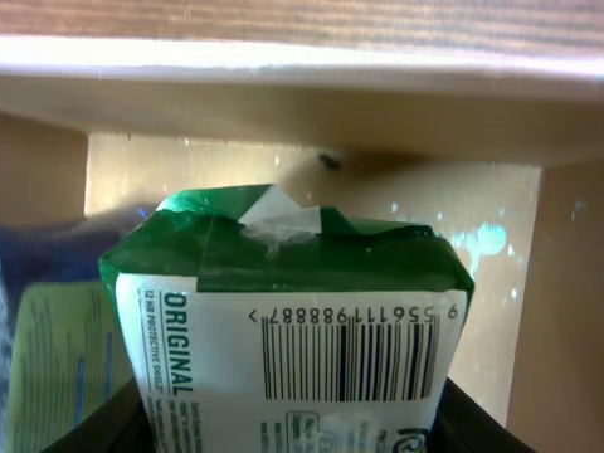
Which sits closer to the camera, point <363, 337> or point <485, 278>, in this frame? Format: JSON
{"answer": "point <363, 337>"}
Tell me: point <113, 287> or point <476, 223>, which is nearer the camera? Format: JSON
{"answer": "point <113, 287>"}
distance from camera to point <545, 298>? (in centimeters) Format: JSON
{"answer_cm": 13.9}
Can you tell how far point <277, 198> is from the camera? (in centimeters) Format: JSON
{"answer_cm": 7.2}
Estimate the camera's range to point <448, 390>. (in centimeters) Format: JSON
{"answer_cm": 7.2}
